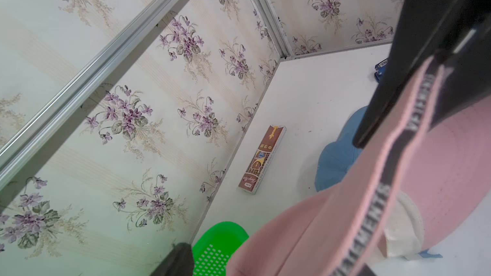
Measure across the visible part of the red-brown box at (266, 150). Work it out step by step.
True size ≈ 18.6 cm
Opposite edges: (245, 191), (279, 126)
Apparent size = √((279 − 245)² + (191 − 126)²) = 73 px
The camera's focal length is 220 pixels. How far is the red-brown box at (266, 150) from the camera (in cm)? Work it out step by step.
Distance from the camera = focal length × true size ÷ apparent size = 220 × 18.6 ÷ 73 = 56.1 cm
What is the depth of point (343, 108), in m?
0.560
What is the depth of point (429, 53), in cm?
7.4
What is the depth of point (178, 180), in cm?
55.5
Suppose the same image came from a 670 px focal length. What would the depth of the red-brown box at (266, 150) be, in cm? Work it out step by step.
Distance from the camera = focal length × true size ÷ apparent size = 670 × 18.6 ÷ 73 = 170.7 cm
